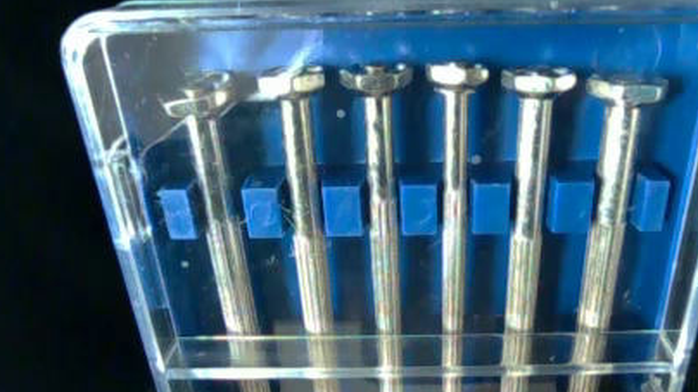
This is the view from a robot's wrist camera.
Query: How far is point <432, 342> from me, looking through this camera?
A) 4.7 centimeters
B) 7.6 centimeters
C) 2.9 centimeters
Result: B) 7.6 centimeters
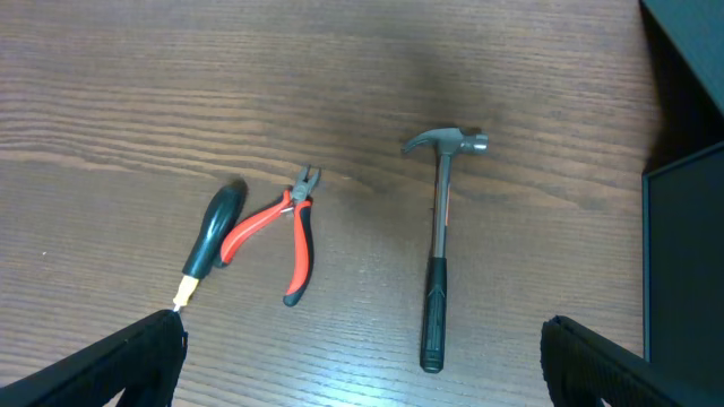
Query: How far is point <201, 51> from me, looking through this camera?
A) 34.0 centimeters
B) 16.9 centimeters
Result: A) 34.0 centimeters
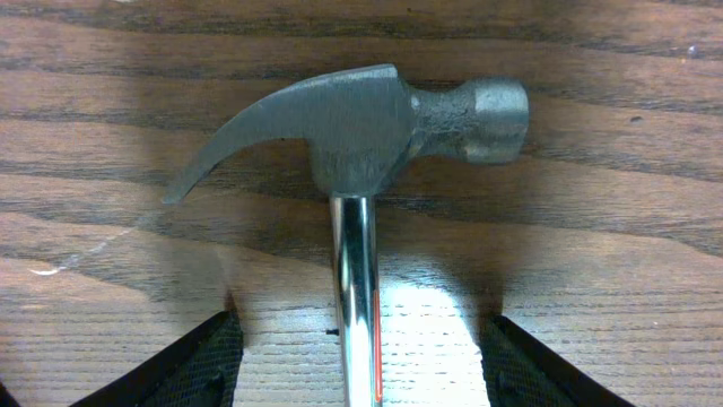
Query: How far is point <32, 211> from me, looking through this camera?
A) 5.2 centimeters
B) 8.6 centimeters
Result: B) 8.6 centimeters
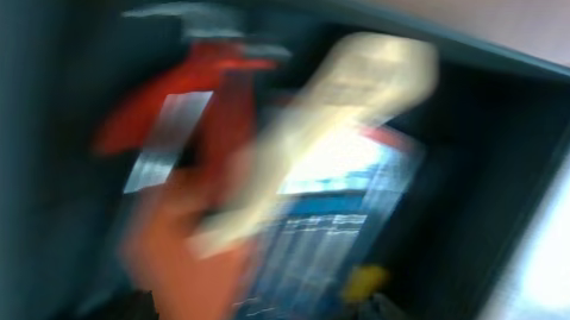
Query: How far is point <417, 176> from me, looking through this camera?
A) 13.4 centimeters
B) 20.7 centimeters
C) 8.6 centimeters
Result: B) 20.7 centimeters
